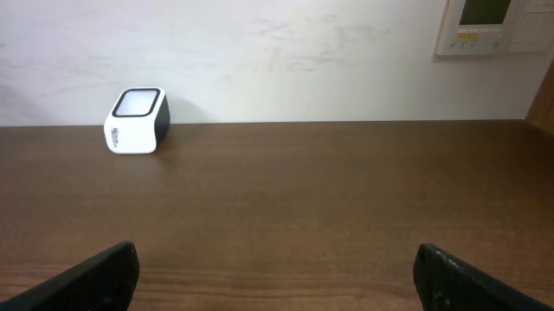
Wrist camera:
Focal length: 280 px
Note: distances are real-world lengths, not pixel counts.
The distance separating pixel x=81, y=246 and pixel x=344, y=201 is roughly 328 millimetres.
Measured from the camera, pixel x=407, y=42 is 553 millimetres away.
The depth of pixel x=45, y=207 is 383 millimetres.
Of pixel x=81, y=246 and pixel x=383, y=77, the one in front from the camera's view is pixel x=81, y=246.
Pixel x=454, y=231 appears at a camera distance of 334 millimetres.
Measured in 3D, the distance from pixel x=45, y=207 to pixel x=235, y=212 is 265 millimetres.
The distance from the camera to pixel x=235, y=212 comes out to 368 millimetres.
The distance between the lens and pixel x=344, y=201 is 385 millimetres.
